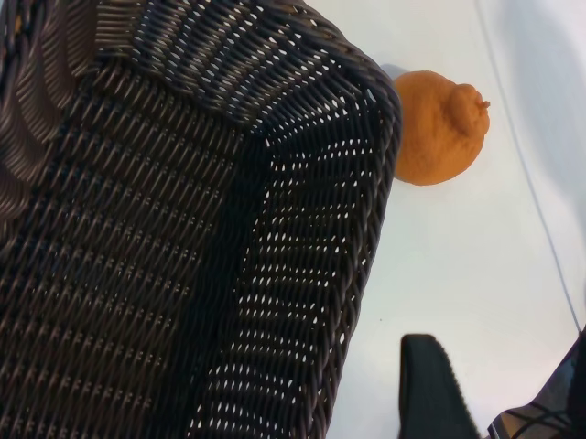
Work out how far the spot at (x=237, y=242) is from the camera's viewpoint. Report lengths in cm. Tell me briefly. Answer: Roughly 33.8 cm from the viewpoint.
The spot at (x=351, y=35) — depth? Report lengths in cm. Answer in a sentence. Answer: I'd estimate 38.4 cm.
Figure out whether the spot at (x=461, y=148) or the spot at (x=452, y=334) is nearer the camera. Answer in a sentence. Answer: I'd say the spot at (x=461, y=148).
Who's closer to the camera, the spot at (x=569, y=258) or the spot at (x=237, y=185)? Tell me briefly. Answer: The spot at (x=237, y=185), I think.
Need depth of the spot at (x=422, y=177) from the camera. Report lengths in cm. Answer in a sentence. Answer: It's 39.1 cm away.
